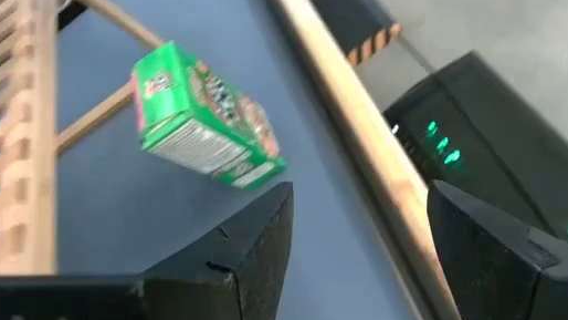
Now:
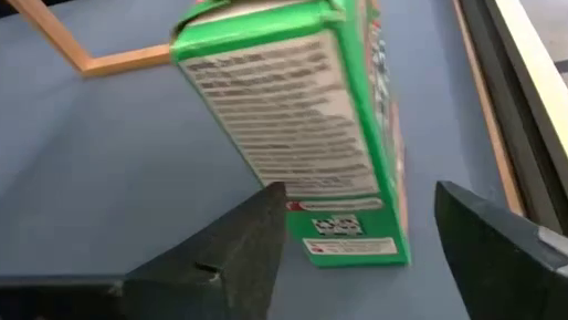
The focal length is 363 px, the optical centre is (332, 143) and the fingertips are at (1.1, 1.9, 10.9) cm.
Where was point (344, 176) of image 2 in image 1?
[227, 152]
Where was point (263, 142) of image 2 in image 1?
[191, 157]
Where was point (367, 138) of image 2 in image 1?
[227, 135]
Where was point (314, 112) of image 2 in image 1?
[202, 140]
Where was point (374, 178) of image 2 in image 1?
[240, 146]
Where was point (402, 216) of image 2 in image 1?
[273, 151]
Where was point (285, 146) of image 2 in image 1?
[200, 154]
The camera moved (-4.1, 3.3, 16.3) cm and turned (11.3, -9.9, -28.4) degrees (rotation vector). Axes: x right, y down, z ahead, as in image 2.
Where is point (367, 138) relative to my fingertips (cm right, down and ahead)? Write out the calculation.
In image 1: (227, 135)
Lens distortion: small
Without the rotation = (227, 135) rotated by (-11.3, 9.9, 28.4) degrees = (289, 171)
Parallax in x = 289 − 367 = -78 px
Pixels from centre = 289 − 332 = -43 px
Depth = (focal length × move right − pixels from centre × move ahead) ÷ parallax = (363 × (-4.1) − (-43) × 16.3) ÷ (-78) = (-1488.3 − (-700.9)) ÷ (-78) = -787.4 ÷ (-78) = 10.1 cm
Right of the camera = (x − centre x) × depth ÷ focal length = (367 − 332) × 10.1 ÷ 363 = 1.0 cm
Down from the camera = (y − centre y) × depth ÷ focal length = (138 − 143) × 10.1 ÷ 363 = -0.1 cm
From the fingertips = (right, down, depth) − fingertips = (1.0, -0.1, 10.1) − (1.1, 1.9, 10.9) = (-0.1, -2.0, -0.8) cm
If I closed now, would that point be between the fingertips? no
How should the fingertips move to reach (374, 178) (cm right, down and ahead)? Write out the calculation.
In image 1: (240, 146)
Lens distortion: small
Without the rotation = (240, 146) rotated by (-11.3, 9.9, 28.4) degrees = (294, 186)
Parallax in x = 294 − 374 = -80 px
Pixels from centre = 294 − 332 = -38 px
Depth = (focal length × move right − pixels from centre × move ahead) ÷ parallax = (363 × (-4.1) − (-38) × 16.3) ÷ (-80) = (-1488.3 − (-619.4)) ÷ (-80) = -868.9 ÷ (-80) = 10.9 cm
Right of the camera = (x − centre x) × depth ÷ focal length = (374 − 332) × 10.9 ÷ 363 = 1.3 cm
Down from the camera = (y − centre y) × depth ÷ focal length = (178 − 143) × 10.9 ÷ 363 = 1.1 cm
From the fingertips = (right, down, depth) − fingertips = (1.3, 1.1, 10.9) − (1.1, 1.9, 10.9) = (0.2, -0.8, 0.0) cm
If I closed now, would that point be between the fingertips? yes
